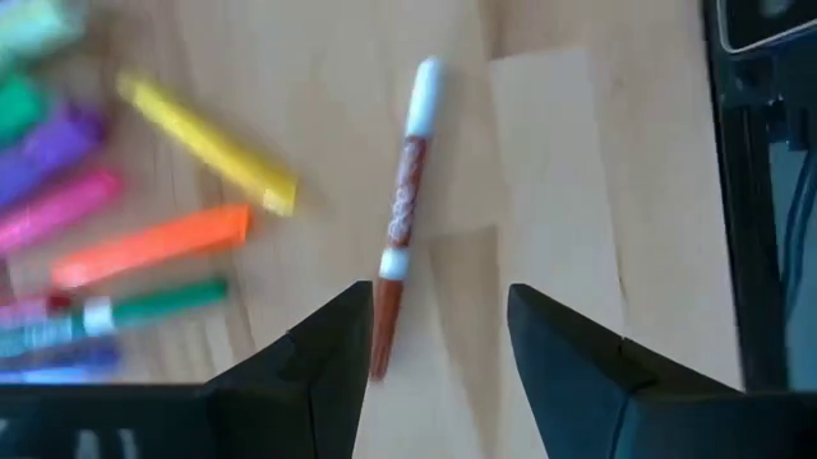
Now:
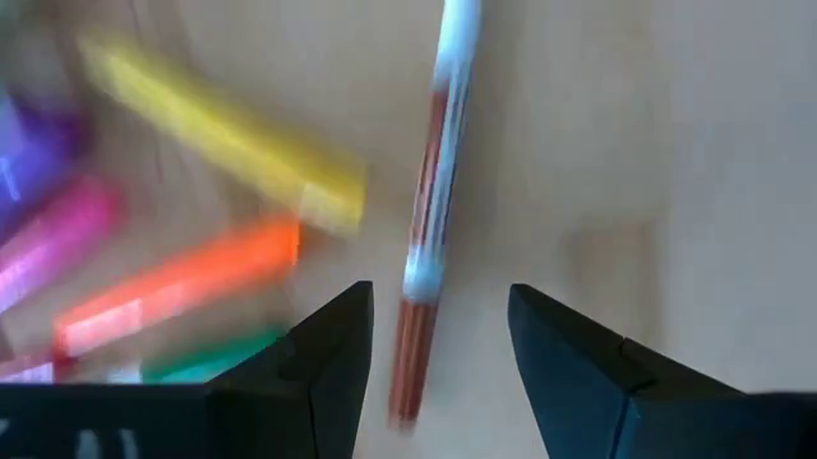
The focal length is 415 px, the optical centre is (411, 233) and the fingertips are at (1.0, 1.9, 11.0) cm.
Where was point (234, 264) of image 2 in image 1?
[198, 234]
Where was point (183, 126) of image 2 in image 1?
[179, 136]
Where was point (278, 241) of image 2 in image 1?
[233, 222]
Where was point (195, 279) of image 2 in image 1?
[168, 242]
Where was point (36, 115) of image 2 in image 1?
[78, 113]
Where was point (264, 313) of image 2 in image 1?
[215, 269]
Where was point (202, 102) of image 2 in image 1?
[197, 121]
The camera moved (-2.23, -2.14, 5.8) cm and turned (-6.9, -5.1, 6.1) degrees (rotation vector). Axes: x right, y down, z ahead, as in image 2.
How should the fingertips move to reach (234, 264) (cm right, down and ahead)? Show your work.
Same point in image 1: (198, 234)
Lens distortion: small
With the camera's turn undone = (198, 234) rotated by (6.9, 5.1, -6.1) degrees = (241, 205)
Shift in y = 205 − 264 = -59 px
Pixels from centre = 205 − 233 = -28 px
Depth = (focal length × move down − pixels from centre × move ahead) ÷ shift = (415 × (-2.14) − (-28) × 5.8) ÷ (-59) = (-888.1 − (-162.4)) ÷ (-59) = -725.7 ÷ (-59) = 12.3 cm
Right of the camera = (x − centre x) × depth ÷ focal length = (234 − 411) × 12.3 ÷ 415 = -5.2 cm
Down from the camera = (y − centre y) × depth ÷ focal length = (264 − 233) × 12.3 ÷ 415 = 0.9 cm
Offset = (right, down, depth) − fingertips = (-5.2, 0.9, 12.3) − (1.0, 1.9, 11.0) = (-6.2, -1.0, 1.3) cm
Would closing now pinch that exact spot? no
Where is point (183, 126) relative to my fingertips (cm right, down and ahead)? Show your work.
Same point in image 1: (179, 136)
Lens distortion: small, but the shift is too small to rely on once the turn is undone
Depth by eye ≈ 11.7 cm
Right of the camera = (x − centre x) × depth ÷ focal length = (183 − 411) × 11.7 ÷ 415 = -6.4 cm
Down from the camera = (y − centre y) × depth ÷ focal length = (126 − 233) × 11.7 ÷ 415 = -3.0 cm
Offset = (right, down, depth) − fingertips = (-6.4, -3.0, 11.7) − (1.0, 1.9, 11.0) = (-7.4, -4.9, 0.7) cm
Would closing now pinch that exact spot? no
